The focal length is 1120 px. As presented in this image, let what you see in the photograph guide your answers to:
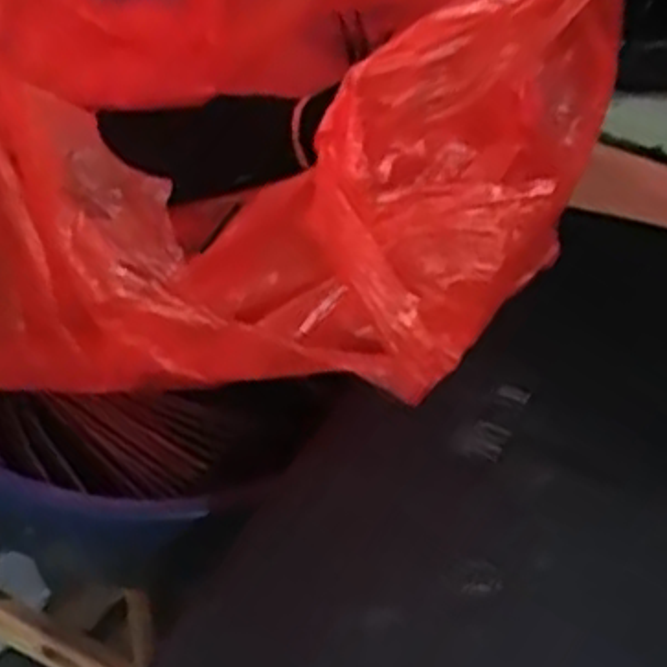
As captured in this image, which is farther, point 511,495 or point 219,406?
point 219,406

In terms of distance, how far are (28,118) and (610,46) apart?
213 millimetres

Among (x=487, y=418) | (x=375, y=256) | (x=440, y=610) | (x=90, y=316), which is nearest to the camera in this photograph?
(x=375, y=256)

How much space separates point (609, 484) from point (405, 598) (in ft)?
0.301

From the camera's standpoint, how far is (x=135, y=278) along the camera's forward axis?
0.362m

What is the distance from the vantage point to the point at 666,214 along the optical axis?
1.818ft

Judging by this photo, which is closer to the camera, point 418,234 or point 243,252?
point 418,234

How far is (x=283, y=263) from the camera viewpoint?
15.32 inches

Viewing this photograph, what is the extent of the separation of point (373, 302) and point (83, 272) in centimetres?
12.0

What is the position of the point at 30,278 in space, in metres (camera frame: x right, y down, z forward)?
(-0.107, -0.020, 0.387)

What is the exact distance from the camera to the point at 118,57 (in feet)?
1.812

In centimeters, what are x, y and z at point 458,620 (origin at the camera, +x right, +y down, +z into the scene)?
(3.7, 8.6, 33.9)

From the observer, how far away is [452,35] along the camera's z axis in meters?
0.329

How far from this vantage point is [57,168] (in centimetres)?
40.2

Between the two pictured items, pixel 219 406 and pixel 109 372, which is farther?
pixel 219 406

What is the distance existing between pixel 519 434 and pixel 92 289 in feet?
0.519

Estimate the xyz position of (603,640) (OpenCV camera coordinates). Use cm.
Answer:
(7.9, 9.0, 33.6)

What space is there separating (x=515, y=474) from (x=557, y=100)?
5.30 inches

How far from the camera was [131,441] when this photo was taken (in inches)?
21.07

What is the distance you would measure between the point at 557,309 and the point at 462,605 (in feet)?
0.534

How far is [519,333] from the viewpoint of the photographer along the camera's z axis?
0.460m

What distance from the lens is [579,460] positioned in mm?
398

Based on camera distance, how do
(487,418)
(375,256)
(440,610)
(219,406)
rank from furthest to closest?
(219,406), (487,418), (440,610), (375,256)
